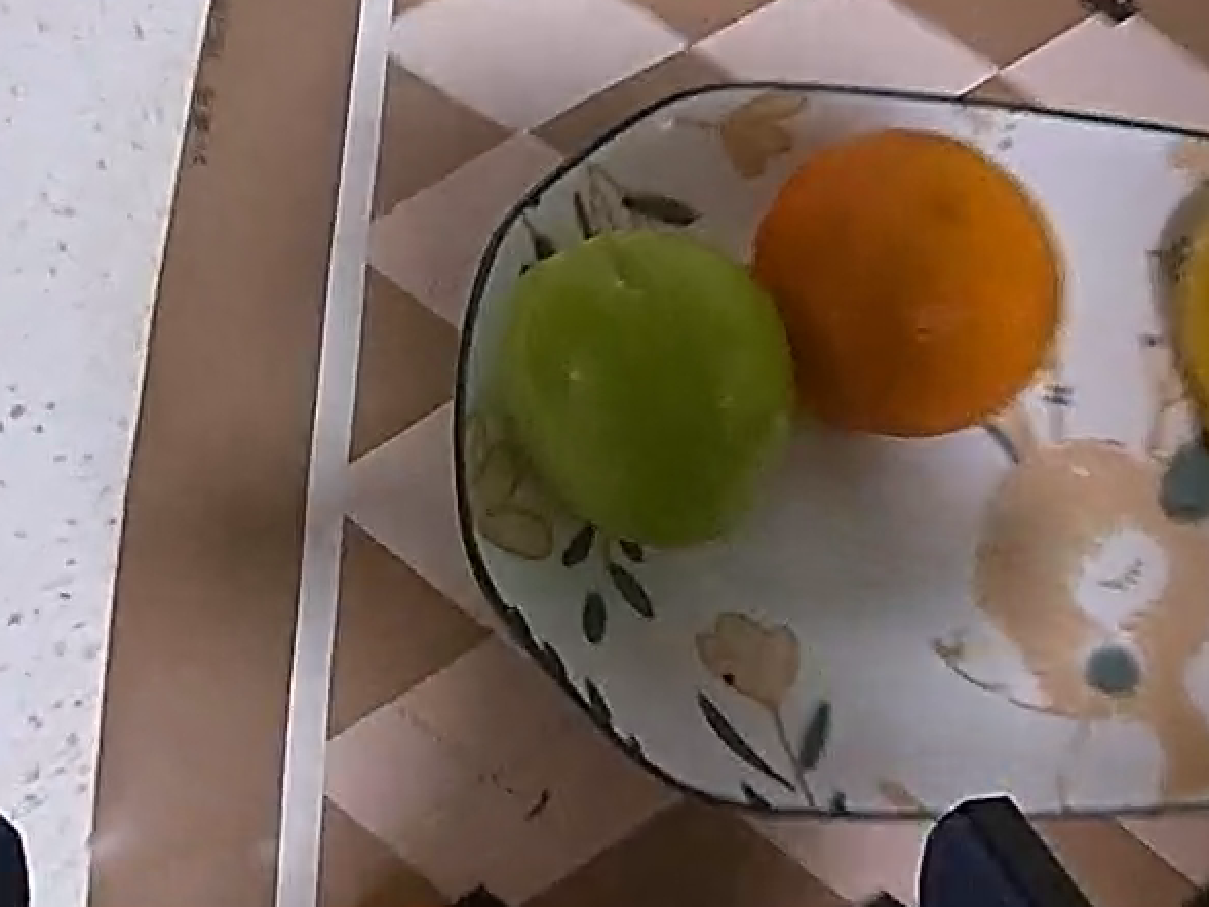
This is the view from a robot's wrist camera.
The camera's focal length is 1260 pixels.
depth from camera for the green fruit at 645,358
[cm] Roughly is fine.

22 centimetres.

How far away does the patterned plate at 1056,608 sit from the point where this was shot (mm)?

250 millimetres.

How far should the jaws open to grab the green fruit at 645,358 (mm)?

53 millimetres.

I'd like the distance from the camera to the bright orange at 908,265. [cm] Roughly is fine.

22 centimetres.

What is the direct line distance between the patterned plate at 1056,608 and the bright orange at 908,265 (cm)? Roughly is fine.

9 centimetres.

